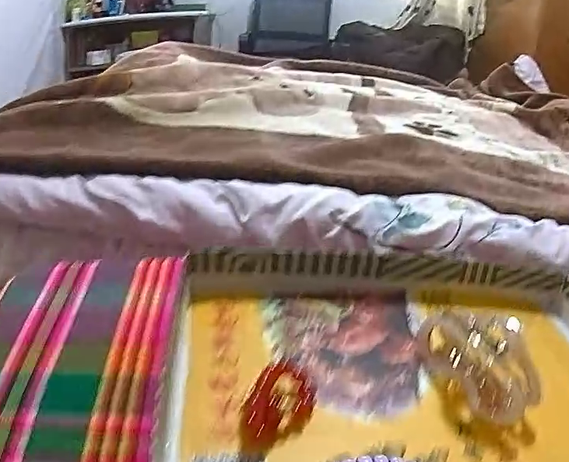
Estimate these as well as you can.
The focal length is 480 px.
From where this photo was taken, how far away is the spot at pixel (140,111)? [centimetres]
Approximately 88.4 cm.
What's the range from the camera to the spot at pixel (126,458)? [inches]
I'd estimate 8.8 in.
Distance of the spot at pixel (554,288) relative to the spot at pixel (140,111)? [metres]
Close to 0.773 m.
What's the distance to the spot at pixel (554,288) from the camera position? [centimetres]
Roughly 38.3 cm from the viewpoint.
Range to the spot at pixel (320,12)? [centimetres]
255.6 cm, roughly.
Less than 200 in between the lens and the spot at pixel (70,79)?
Yes
